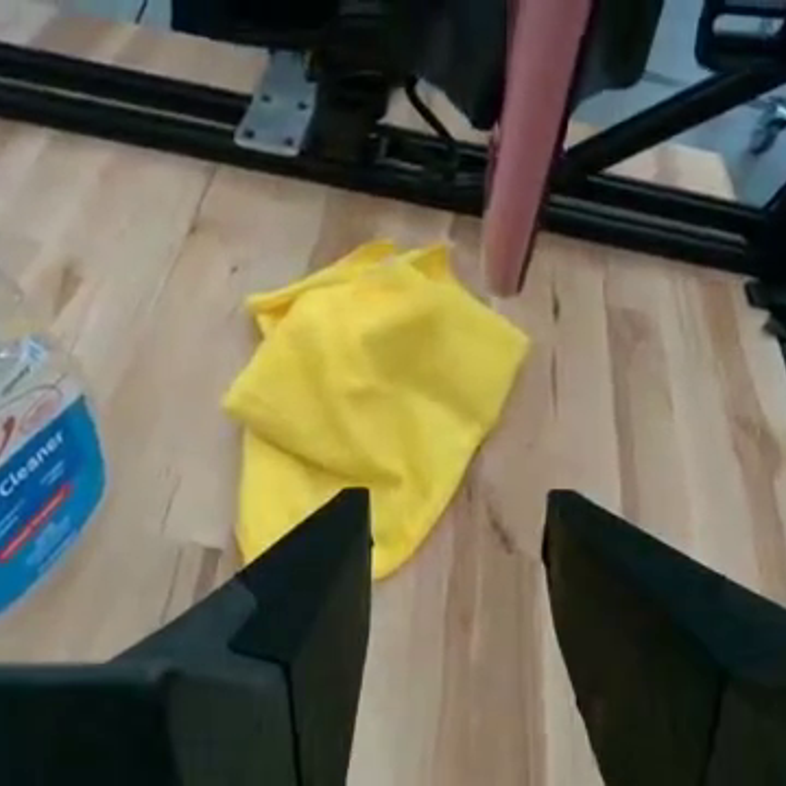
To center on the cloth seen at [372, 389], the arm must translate left.
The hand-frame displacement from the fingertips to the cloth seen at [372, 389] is 0.026 m left, 0.073 m down and 0.274 m forward.
